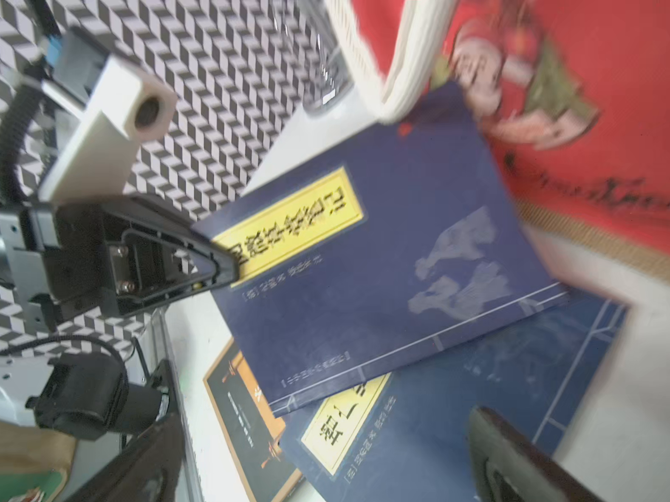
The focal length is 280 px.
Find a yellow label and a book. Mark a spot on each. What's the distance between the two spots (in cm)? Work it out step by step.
Yellow label: at (315, 213), depth: about 17.7 cm
Book: at (388, 262), depth: about 17.3 cm
Offset across the image: about 5.2 cm
Depth offset = 17.7 - 17.3 = 0.4 cm
Total distance = sqrt(offset across the image^2 + depth offset^2) = sqrt(5.2^2 + 0.4^2) = 5.2 cm
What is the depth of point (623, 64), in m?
0.10
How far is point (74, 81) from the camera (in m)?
0.15
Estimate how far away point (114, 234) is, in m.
0.18
